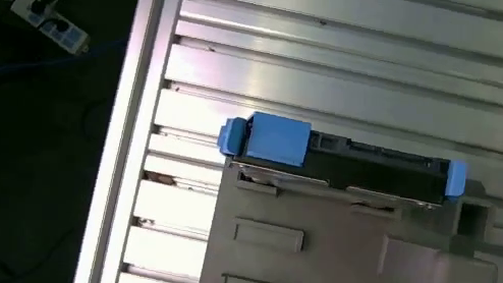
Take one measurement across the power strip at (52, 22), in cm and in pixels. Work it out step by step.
True size ≈ 7.0 cm
Edge pixels: (44, 34), (58, 14)
Size in the image = sqrt((58 - 44)^2 + (34 - 14)^2) = 24 px
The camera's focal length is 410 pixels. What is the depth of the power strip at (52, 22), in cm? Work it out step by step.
Depth = focal length * true size / size in the image = 410 * 7.0 / 24 = 119.6 cm
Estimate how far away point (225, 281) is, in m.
0.320
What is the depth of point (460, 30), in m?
0.346
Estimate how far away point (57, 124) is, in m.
1.160
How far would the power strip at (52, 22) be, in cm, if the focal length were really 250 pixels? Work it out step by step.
Depth = focal length * true size / size in the image = 250 * 7.0 / 24 = 72.9 cm
